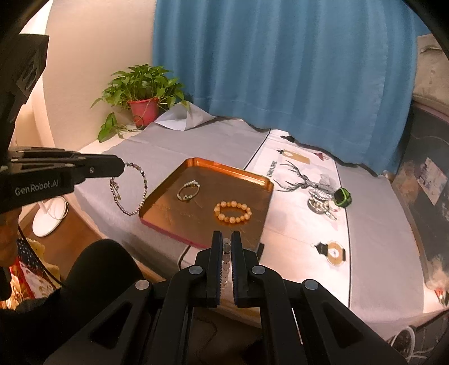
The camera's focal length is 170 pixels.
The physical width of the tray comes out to 0.263 meters.
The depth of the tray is 0.479 meters.
